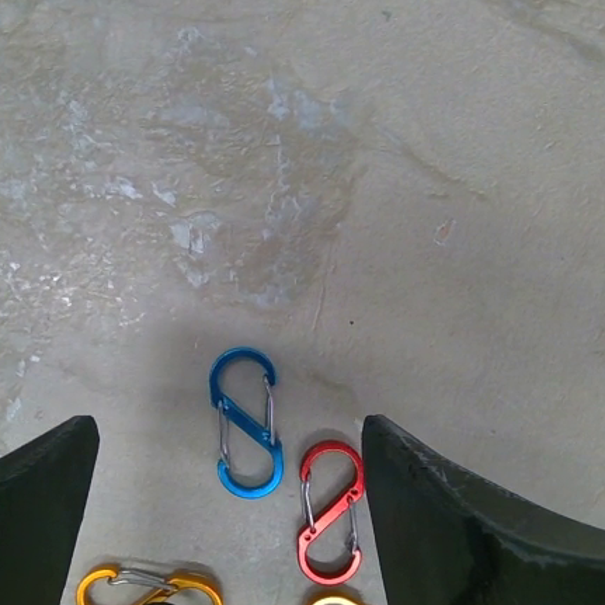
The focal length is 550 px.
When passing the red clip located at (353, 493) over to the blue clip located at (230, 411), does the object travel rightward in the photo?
No
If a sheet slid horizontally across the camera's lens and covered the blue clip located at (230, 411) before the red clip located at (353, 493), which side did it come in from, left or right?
Left
